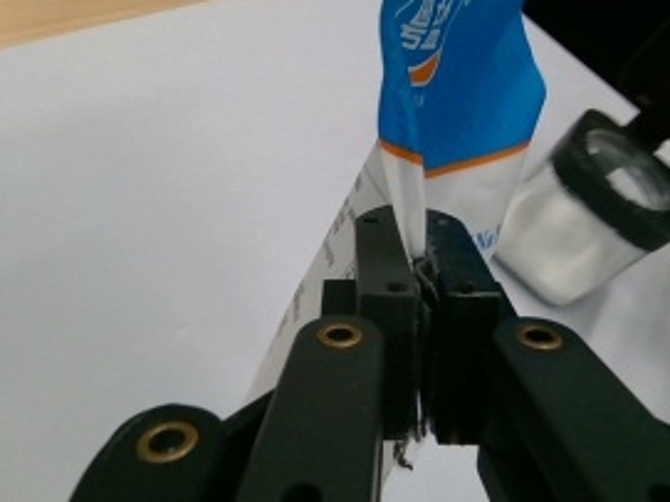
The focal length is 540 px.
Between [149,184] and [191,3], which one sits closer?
[149,184]

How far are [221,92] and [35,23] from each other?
4.47 inches

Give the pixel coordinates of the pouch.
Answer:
(463, 65)

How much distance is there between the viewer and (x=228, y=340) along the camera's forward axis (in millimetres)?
222

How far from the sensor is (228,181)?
0.886ft

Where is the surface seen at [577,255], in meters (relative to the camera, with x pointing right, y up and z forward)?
(0.131, -0.003, 0.285)

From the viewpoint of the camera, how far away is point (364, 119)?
346mm

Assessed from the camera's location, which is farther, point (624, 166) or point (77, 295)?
point (624, 166)

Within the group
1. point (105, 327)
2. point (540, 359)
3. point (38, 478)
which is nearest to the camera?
point (540, 359)

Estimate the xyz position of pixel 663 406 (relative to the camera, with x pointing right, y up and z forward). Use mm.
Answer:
(192, -91, 306)

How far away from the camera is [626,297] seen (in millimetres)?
352

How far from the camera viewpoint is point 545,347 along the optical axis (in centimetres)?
7.1

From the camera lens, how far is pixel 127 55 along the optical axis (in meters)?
0.29

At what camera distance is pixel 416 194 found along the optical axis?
107mm

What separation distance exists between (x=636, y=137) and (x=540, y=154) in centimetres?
10.9

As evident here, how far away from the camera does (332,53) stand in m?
0.37

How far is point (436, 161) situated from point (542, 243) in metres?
0.18

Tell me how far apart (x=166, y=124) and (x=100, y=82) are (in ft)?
0.13
